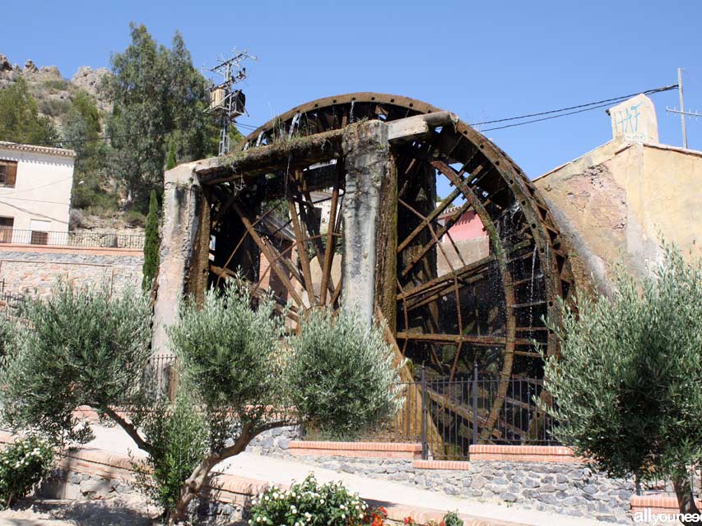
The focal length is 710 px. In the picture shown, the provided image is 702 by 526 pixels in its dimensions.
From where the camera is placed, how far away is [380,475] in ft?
30.8

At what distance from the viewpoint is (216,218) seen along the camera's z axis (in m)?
14.2

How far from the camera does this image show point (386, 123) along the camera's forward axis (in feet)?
38.4

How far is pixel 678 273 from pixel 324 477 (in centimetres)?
558

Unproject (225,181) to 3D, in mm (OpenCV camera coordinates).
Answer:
(-2454, -1596, 13748)

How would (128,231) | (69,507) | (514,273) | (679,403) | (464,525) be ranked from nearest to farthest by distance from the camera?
(679,403), (464,525), (69,507), (514,273), (128,231)

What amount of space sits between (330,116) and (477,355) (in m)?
5.21

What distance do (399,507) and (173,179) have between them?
899cm

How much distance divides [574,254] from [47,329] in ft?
25.3

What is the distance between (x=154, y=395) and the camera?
7858 millimetres

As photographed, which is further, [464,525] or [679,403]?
[464,525]

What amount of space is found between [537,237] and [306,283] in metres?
4.48

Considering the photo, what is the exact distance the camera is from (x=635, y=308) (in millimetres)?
5239

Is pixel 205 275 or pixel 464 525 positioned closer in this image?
pixel 464 525

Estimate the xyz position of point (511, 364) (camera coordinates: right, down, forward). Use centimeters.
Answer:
(237, 150, 1046)

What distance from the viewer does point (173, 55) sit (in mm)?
32654

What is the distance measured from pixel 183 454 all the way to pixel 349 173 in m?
5.62

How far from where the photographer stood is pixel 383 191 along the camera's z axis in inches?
450

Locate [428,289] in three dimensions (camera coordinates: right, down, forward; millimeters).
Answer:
(1312, 453, 11974)

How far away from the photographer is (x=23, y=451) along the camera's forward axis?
8874 millimetres

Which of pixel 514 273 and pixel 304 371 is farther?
pixel 514 273

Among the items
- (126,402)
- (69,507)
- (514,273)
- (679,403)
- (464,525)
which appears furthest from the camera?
(514,273)

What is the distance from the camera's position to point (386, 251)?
1136 cm
